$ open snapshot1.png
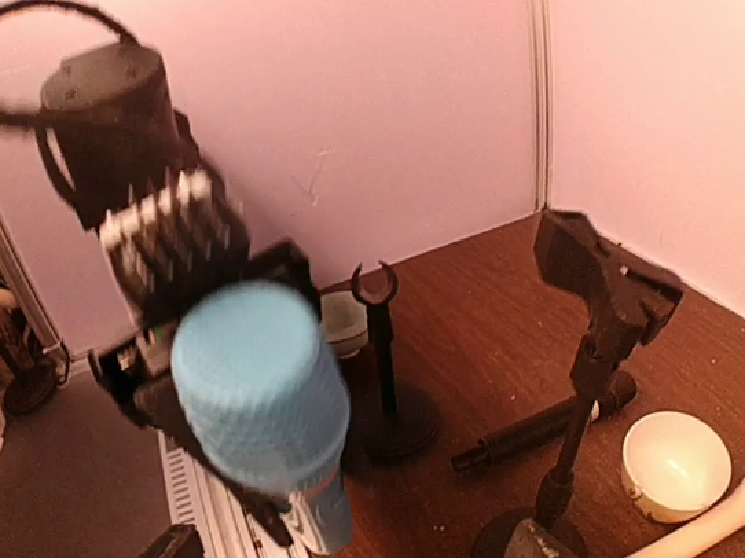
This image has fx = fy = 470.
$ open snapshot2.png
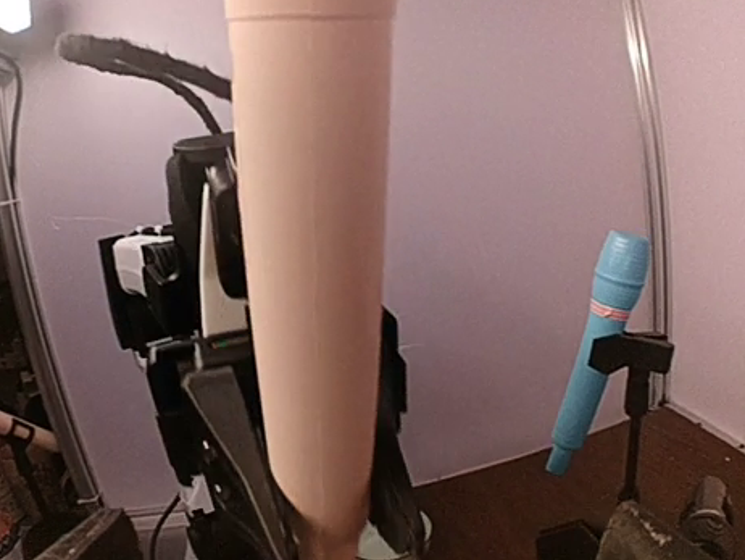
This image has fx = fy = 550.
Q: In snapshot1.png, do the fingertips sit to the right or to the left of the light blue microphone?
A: right
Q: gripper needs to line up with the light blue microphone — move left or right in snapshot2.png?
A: right
